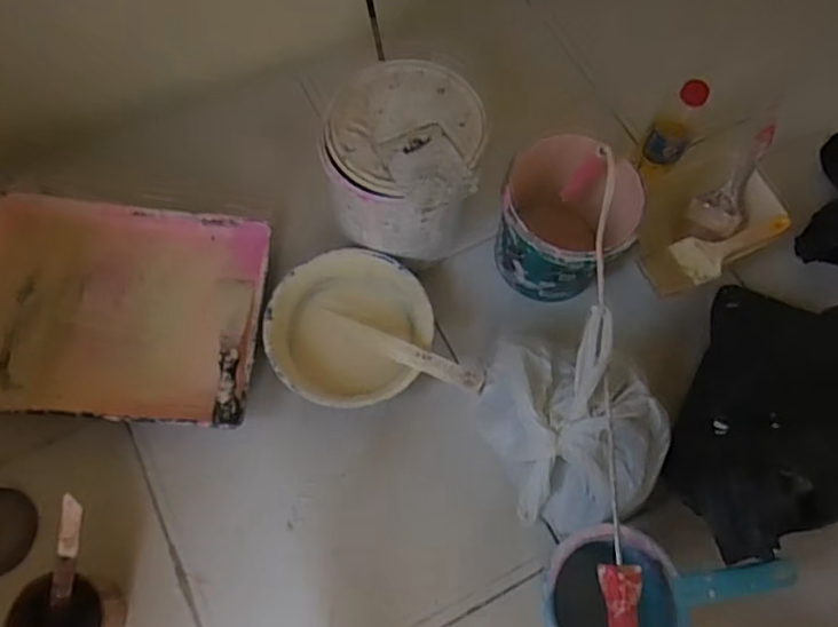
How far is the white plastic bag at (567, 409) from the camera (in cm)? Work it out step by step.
Edges: (512, 338), (597, 524)
Actual size ≈ 22.7 cm
Size in pixels = √((597 − 512)² + (524 − 338)²) = 205 px
Focal length ≈ 650 px
Depth = focal length × actual size ÷ size in pixels = 650 × 22.7 ÷ 205 = 72.0 cm
